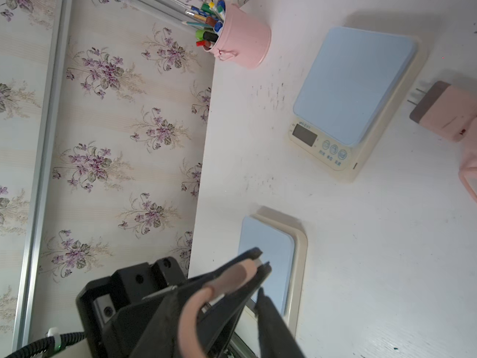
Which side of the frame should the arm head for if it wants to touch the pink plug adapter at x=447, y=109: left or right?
right
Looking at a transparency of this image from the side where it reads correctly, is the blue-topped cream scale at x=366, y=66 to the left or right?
right
